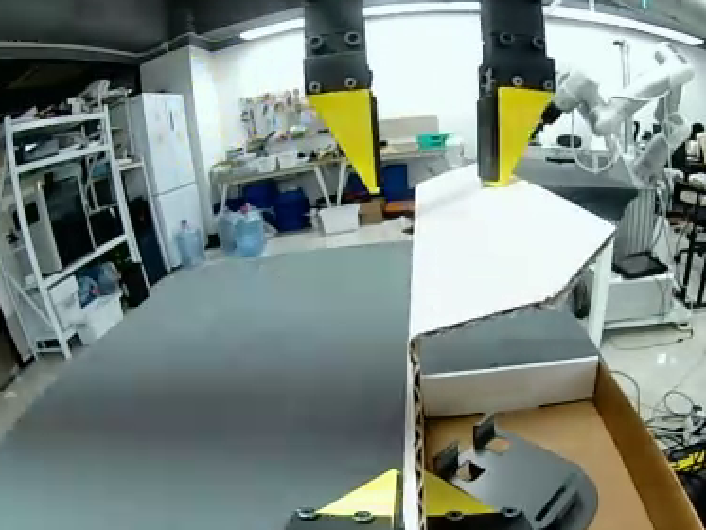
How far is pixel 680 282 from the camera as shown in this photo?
1827 mm

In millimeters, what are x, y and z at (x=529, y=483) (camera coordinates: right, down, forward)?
(96, 120, 182)

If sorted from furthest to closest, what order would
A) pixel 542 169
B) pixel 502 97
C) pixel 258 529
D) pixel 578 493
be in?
pixel 542 169 → pixel 258 529 → pixel 578 493 → pixel 502 97

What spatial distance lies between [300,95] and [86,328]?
365.8 cm

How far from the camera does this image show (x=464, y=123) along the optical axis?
14.898 ft

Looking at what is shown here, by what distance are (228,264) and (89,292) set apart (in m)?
2.713

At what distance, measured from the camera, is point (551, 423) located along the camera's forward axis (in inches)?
9.69

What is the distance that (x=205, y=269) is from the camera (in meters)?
0.807

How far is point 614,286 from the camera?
1.494 meters

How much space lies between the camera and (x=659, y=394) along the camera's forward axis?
3.844 feet

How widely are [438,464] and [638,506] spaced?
13.1 cm

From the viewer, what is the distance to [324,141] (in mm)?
4823

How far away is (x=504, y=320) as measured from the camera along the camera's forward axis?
0.404 metres

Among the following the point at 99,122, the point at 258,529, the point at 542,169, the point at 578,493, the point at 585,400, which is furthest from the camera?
the point at 99,122

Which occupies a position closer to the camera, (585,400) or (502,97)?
(502,97)

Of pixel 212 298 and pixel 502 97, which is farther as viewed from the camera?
pixel 212 298

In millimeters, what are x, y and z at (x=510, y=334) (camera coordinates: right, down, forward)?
(158, 67, 376)

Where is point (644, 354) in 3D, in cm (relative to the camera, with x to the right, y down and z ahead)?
(131.3, 36.7, 142.8)

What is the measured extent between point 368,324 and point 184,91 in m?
4.997

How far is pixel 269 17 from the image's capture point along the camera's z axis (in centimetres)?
418.9

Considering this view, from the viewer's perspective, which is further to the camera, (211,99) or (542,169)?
(211,99)

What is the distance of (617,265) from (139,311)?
1.857 metres

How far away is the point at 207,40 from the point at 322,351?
543.4cm
